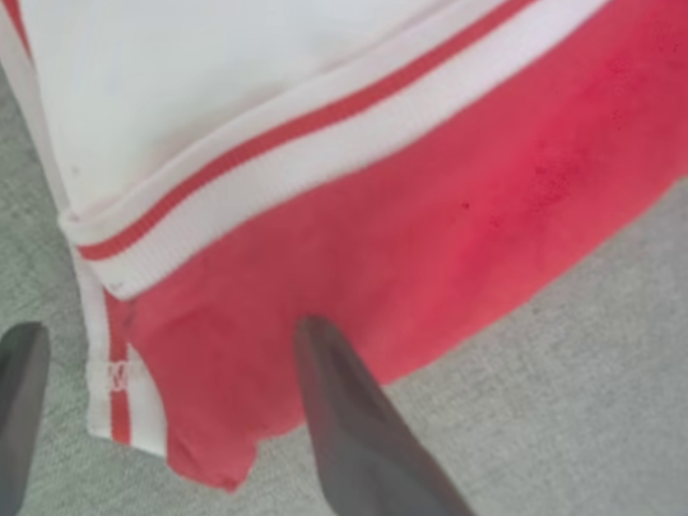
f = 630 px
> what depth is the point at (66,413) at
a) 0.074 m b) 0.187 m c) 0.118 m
c)
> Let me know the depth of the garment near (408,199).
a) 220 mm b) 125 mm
b)
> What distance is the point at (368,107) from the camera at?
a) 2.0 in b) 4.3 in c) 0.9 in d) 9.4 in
b)
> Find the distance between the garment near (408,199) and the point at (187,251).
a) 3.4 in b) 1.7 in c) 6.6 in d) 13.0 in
b)
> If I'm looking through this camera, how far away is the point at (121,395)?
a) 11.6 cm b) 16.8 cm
a)
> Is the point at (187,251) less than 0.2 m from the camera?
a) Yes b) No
a)
